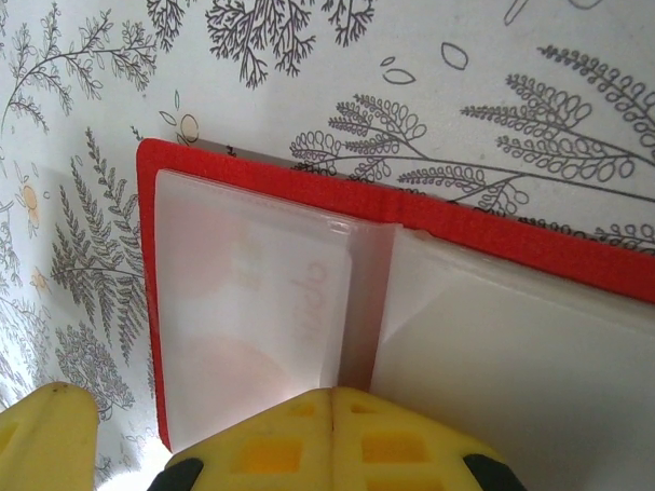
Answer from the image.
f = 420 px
How far does the camera sit from the spot at (299, 372)? A rough figure will do.
Around 100 millimetres.
Check which of the spot at (296, 27) and the spot at (56, 31) is farther from the camera.
The spot at (56, 31).
How far do you reckon the spot at (296, 27) is from the spot at (299, 372)? A rough figure will do.
Around 76 millimetres.
does the spot at (533, 273) exceed 50 millimetres in distance from the camera
Write 1 for yes and 0 for no.
1
